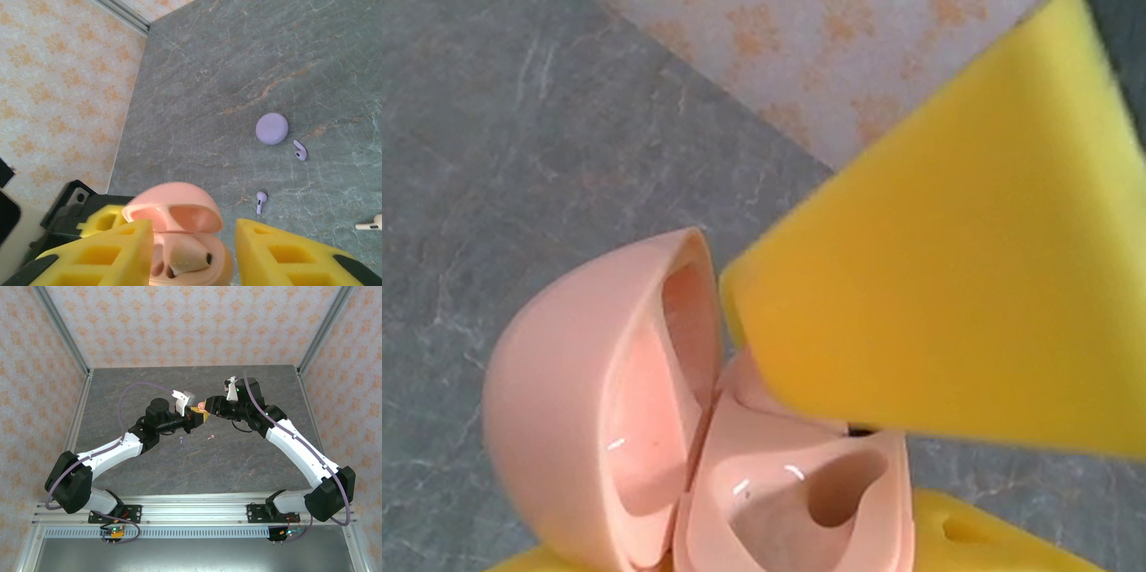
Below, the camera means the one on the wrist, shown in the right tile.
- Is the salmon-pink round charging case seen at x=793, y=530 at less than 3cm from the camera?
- Nope.
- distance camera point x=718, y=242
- Approx. 53.7cm.
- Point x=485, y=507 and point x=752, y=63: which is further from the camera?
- Point x=752, y=63.
